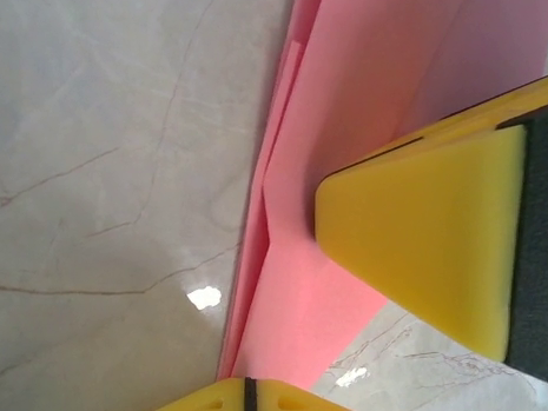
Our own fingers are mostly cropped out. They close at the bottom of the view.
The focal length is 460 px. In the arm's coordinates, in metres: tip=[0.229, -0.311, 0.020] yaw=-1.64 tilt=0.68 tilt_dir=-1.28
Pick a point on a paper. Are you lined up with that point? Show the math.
Paper: at (374, 77)
Going straight down, the gripper lands at: (241, 398)
Offset right in the picture ≈ 0.034 m
Offset up in the picture ≈ 0.064 m
Picture right, in the arm's axes = (cos(yaw), sin(yaw)) = (cos(-1.64), sin(-1.64)) = (-0.069, -0.998)
Picture up, in the arm's axes = (-sin(yaw), cos(yaw)) = (0.998, -0.069)
Move = offset right × picture right + offset up × picture up = 0.034 × (-0.069, -0.998) + 0.064 × (0.998, -0.069) = (0.062, -0.038) m
Goal = tip + move = (0.229, -0.311) + (0.062, -0.038) = (0.291, -0.349) m
Distance to move = √(0.062² + (-0.038)²) = 0.073 m
Lined up (within 0.02 m)? 0.073 ≥ 0.02, so no
